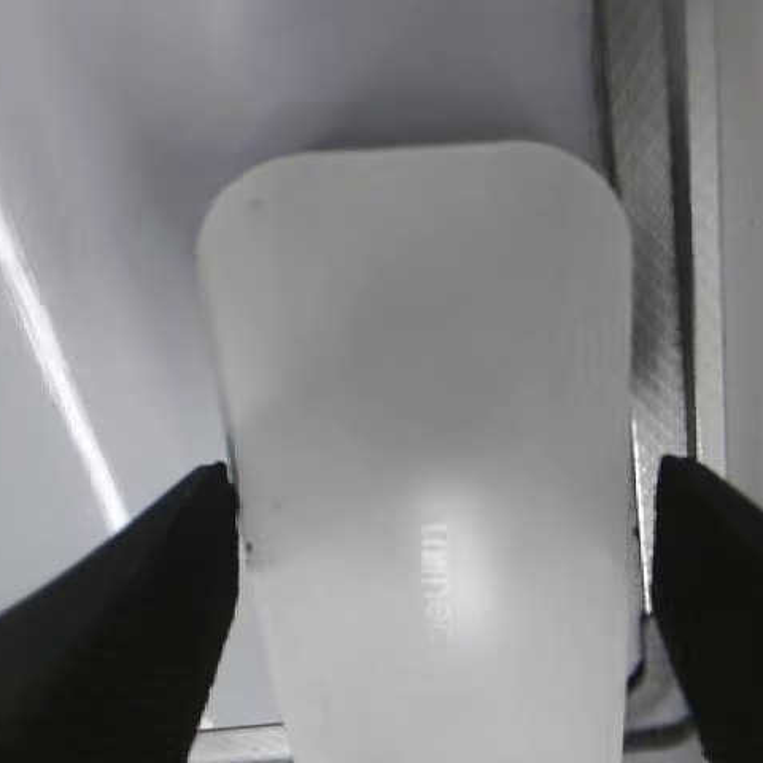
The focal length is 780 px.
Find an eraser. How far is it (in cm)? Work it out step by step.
Location: (433, 476)
Opposite edges: (232, 455), (628, 451)
Span in the image = √((628 - 232)² + (455 - 451)²) = 396 px
True span ≈ 6.0 cm
Depth = focal length × true span / span in the image = 780 × 6.0 / 396 = 11.8 cm
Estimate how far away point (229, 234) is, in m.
0.110
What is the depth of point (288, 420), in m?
0.117
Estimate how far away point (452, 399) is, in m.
0.114
